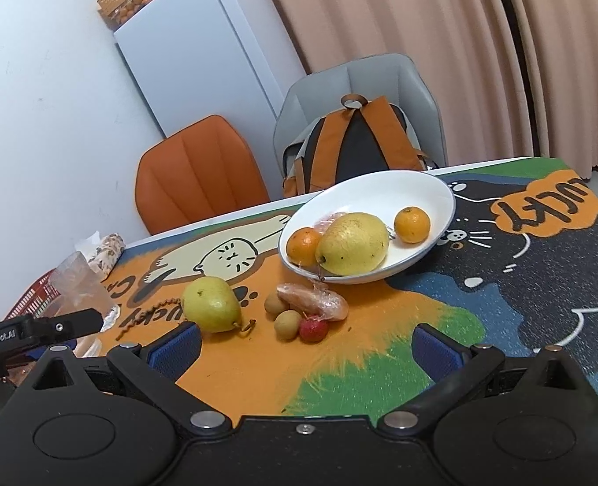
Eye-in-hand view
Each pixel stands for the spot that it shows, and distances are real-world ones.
distance from pixel 563,134 to pixel 94,277 ... 1816 millimetres
Distance (pixel 414,236, pixel 242,304) ... 209 millimetres
pixel 563,134 distance to camera ... 1123 millimetres
dist pixel 562,168 to pixel 158,266 ... 677 millimetres
pixel 158,266 distance from lens ... 571 millimetres
